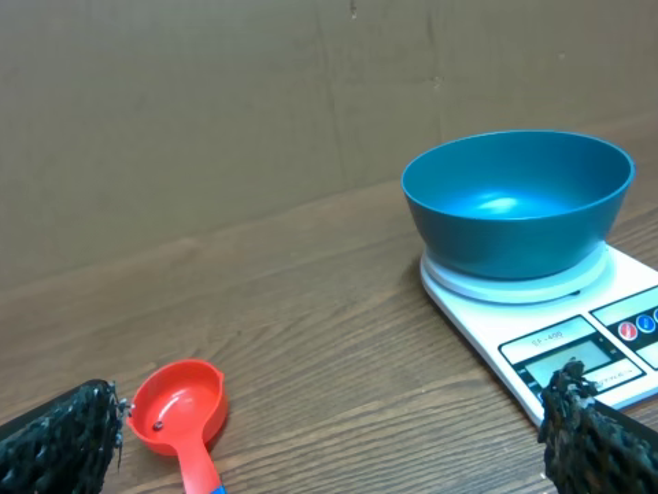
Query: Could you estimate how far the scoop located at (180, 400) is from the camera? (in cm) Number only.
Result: 32.2
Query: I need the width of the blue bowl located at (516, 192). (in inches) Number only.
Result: 5.4
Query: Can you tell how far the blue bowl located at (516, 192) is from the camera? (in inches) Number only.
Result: 16.4
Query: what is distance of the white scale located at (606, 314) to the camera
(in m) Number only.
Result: 0.304
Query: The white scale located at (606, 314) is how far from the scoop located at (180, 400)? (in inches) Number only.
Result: 12.1
